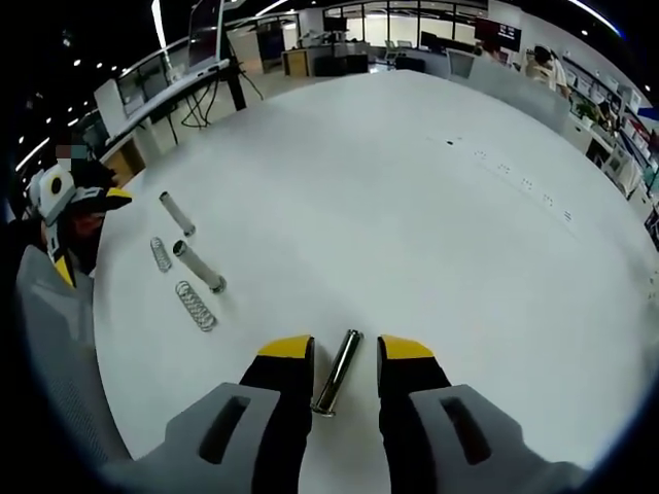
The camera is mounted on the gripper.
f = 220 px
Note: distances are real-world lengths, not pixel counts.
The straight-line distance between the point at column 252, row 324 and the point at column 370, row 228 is 126 mm.
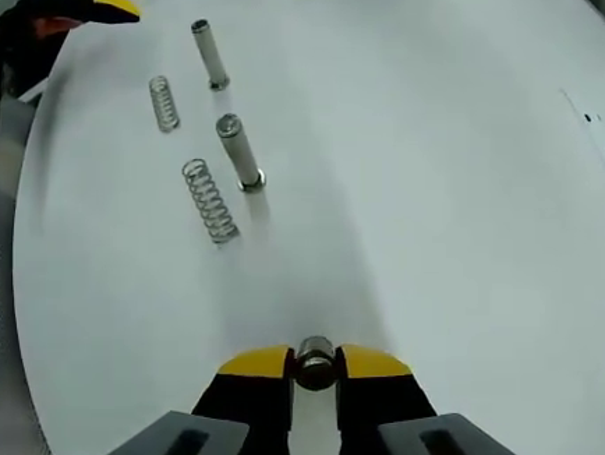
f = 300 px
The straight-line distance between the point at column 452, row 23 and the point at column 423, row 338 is 303 mm.
